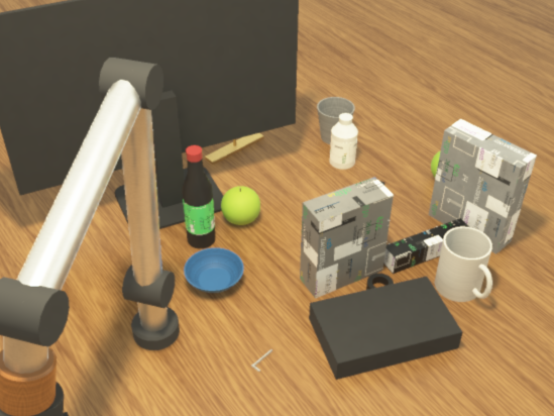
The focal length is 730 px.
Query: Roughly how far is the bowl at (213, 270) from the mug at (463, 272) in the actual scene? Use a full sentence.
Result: The vector from the bowl at (213, 270) to the mug at (463, 272) has a length of 0.49 m.
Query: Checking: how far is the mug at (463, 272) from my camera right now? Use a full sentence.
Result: In this image, the depth of the mug at (463, 272) is roughly 1.36 m.
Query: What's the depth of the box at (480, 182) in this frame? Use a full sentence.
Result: Relative to the camera, the box at (480, 182) sits at a depth of 1.45 m.
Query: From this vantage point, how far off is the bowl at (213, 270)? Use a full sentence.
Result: The distance from the camera to the bowl at (213, 270) is 1.47 m.
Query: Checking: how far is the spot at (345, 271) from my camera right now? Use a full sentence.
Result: The distance between the lens and the spot at (345, 271) is 1.41 m.
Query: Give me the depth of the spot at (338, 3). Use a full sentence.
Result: The estimated depth of the spot at (338, 3) from the camera is 2.39 m.
